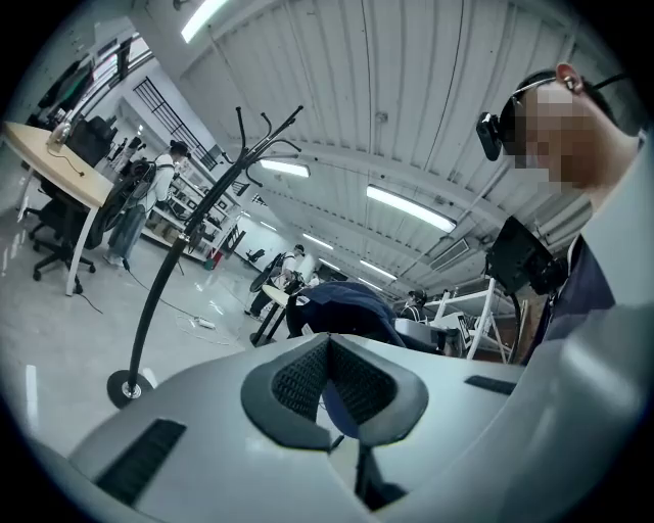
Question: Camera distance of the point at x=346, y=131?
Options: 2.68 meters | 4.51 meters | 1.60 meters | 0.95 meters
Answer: 1.60 meters

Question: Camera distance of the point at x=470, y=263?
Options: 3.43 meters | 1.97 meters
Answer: 1.97 meters

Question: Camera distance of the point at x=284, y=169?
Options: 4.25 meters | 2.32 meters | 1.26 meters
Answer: 2.32 meters

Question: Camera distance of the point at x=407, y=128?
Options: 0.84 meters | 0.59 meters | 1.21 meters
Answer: 1.21 meters

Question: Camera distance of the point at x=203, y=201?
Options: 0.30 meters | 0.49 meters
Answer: 0.49 meters

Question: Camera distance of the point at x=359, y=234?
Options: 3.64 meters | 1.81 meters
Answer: 3.64 meters

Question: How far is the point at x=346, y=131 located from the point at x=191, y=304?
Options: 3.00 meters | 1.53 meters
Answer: 3.00 meters

